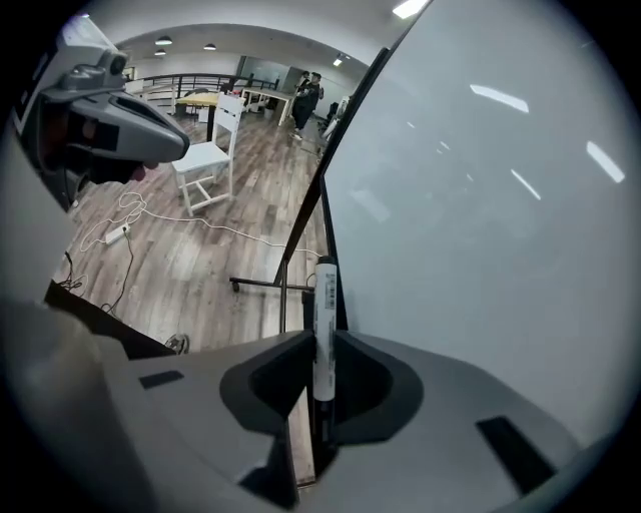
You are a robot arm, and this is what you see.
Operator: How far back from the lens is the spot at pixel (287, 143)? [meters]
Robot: 2.56 m.
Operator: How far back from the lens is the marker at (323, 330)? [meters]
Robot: 0.11 m.
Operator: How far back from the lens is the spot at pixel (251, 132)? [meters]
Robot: 2.37 m.
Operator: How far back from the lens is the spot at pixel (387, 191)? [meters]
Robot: 0.14 m.
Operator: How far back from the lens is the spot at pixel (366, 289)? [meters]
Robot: 0.15 m.
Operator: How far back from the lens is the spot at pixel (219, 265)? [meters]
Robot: 0.91 m.
